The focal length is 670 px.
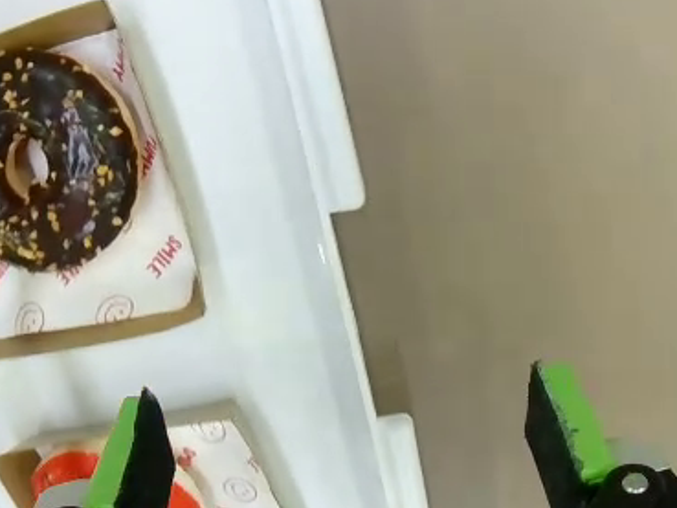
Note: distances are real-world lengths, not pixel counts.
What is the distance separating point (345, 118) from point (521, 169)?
81mm

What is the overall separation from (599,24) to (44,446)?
1.069 ft

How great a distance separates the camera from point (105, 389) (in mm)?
310

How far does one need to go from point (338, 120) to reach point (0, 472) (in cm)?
24.7

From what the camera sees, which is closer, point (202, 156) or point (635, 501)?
point (635, 501)

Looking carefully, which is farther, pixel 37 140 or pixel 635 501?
pixel 37 140

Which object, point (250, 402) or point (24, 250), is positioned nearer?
point (24, 250)

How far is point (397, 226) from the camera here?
0.284 m

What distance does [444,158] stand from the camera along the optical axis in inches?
10.74

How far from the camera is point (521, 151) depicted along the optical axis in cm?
27.1

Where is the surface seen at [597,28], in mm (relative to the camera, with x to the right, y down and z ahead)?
(109, -91, 251)

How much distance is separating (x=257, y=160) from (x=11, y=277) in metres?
0.133

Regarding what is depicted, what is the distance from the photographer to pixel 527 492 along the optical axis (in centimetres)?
33.4

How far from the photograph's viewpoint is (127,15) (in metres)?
0.248

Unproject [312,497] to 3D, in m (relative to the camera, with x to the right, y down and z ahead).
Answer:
(-0.012, 0.127, 0.331)

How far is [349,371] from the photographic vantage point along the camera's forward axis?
302 millimetres

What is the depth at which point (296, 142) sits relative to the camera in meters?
0.265

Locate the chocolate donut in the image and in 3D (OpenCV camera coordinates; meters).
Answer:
(39,156), at (-0.122, -0.039, 0.251)
